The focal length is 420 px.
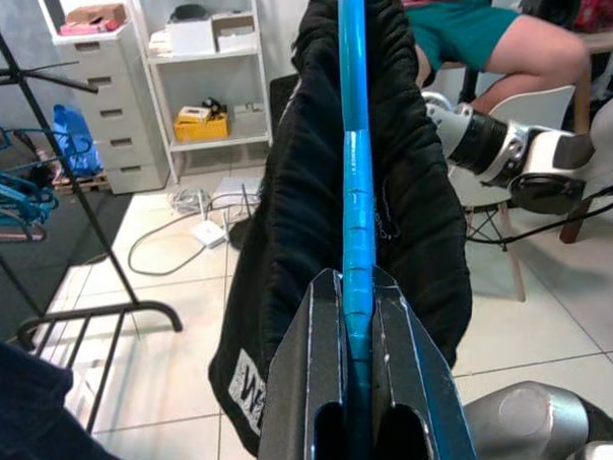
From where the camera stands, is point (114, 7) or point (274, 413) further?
point (114, 7)

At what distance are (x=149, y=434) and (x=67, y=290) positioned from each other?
68.3 centimetres

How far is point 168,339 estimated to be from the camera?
1189 mm

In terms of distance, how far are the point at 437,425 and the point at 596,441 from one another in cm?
38.5

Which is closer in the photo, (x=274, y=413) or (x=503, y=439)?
(x=274, y=413)

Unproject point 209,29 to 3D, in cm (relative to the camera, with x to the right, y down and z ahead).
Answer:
(-35.8, -74.0, 151.5)

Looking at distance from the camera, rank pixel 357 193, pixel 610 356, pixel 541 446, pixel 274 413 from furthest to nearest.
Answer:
1. pixel 610 356
2. pixel 541 446
3. pixel 357 193
4. pixel 274 413

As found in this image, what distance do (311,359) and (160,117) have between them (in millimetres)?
1756

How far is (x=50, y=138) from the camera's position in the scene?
33.63 inches

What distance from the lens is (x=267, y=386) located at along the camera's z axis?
7.4cm

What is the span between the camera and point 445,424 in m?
0.062

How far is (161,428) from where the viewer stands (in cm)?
99.0

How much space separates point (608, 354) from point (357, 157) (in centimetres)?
131.3

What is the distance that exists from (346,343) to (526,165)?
1.201 ft

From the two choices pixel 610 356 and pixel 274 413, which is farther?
pixel 610 356

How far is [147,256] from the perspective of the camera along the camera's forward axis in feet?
5.006

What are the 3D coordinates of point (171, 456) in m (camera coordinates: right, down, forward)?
(-0.308, 0.514, 0.938)

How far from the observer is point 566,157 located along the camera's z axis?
1.153ft

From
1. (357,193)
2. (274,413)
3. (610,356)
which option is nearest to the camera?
(274,413)

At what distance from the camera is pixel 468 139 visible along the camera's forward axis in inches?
14.86

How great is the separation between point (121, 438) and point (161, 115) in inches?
46.72

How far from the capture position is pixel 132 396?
3.471 feet

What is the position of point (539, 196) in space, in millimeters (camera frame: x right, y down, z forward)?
(215, -31, 373)
